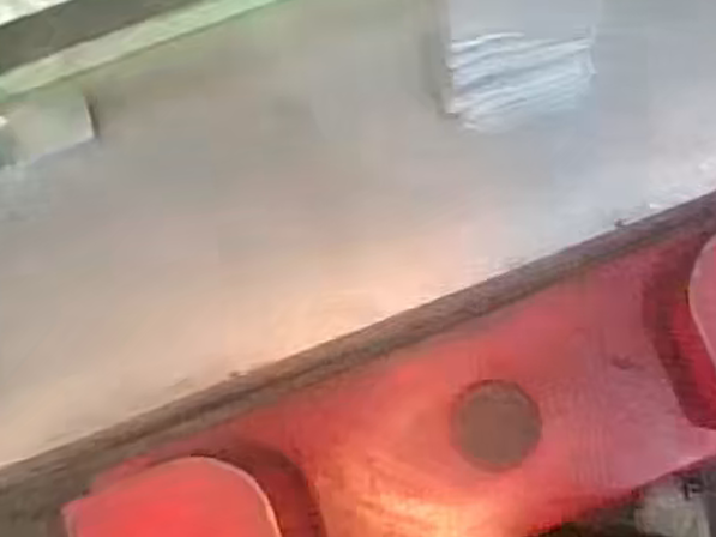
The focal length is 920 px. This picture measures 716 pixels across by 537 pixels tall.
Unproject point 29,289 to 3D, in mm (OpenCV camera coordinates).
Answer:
(-199, 11, 608)

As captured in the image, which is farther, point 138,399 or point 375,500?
point 375,500

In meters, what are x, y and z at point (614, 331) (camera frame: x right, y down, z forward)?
(0.186, 0.046, 0.657)

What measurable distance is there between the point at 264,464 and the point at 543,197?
0.263 metres

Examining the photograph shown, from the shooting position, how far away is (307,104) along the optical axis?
59.8cm

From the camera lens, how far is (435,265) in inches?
23.03

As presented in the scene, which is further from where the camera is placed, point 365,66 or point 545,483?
point 545,483

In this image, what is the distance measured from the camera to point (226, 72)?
0.602m

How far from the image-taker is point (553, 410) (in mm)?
660

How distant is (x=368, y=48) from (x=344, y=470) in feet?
0.946

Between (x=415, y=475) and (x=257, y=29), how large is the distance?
12.67 inches

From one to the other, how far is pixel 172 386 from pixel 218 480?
63 millimetres

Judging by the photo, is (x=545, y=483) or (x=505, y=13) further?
(x=545, y=483)

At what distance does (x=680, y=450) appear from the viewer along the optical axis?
627 mm

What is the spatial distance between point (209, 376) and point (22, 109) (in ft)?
0.673

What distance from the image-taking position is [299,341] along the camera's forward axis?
0.590 meters

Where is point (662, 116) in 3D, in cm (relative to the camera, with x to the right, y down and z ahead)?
(19.5, -9.7, 57.0)

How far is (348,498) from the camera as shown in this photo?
65.3 centimetres

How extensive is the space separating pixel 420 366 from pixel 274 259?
0.145 m

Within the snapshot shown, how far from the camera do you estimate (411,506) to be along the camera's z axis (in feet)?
2.148

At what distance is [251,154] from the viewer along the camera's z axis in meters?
0.603
